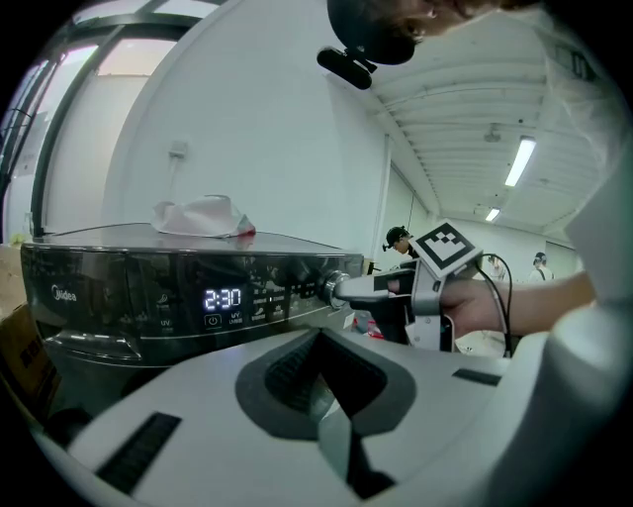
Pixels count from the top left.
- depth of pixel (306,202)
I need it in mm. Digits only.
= 1058
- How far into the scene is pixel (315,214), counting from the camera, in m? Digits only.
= 1.128
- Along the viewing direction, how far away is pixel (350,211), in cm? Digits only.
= 138.1
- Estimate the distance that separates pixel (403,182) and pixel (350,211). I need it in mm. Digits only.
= 1897
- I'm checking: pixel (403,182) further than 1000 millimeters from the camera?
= yes
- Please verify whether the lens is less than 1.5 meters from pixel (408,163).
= no
